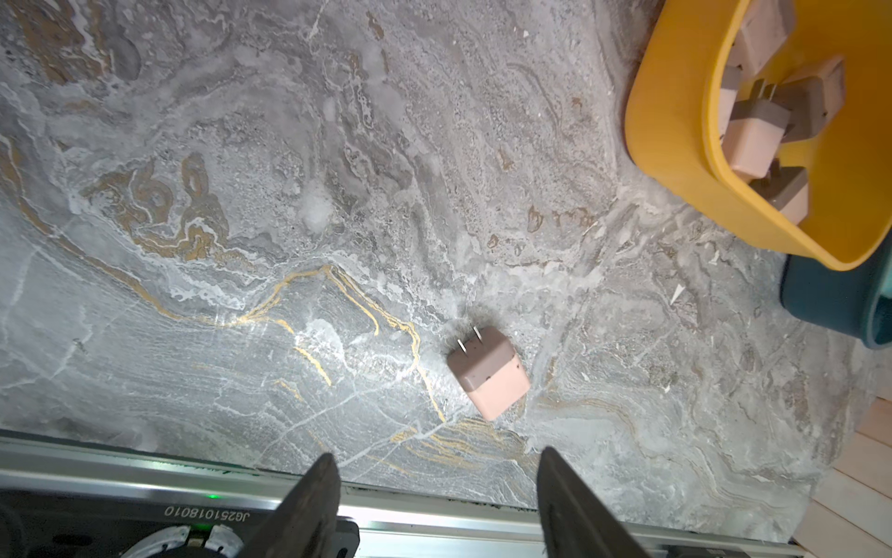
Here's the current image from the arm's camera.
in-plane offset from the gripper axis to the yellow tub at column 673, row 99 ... Right: 0.13 meters, then up: 0.10 meters.
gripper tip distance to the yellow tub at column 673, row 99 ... 0.21 meters.
